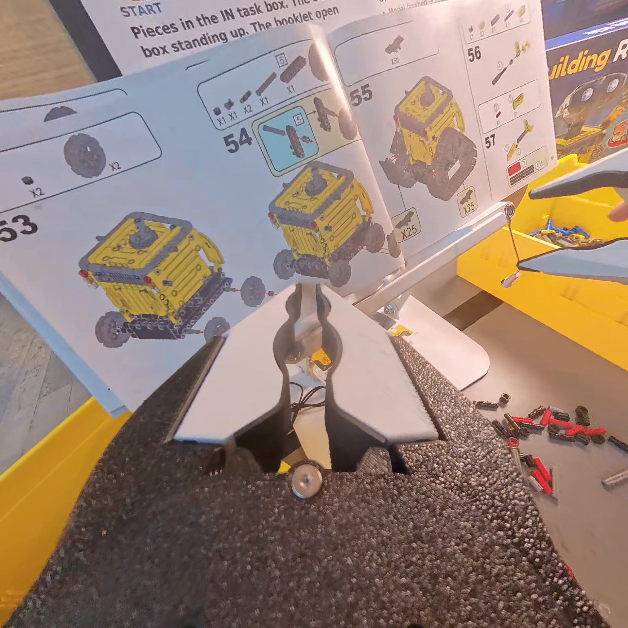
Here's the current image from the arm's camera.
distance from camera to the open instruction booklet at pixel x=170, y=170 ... 112 millimeters
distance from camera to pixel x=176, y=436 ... 64 millimeters
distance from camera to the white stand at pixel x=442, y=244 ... 180 millimeters
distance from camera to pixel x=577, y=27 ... 333 millimeters
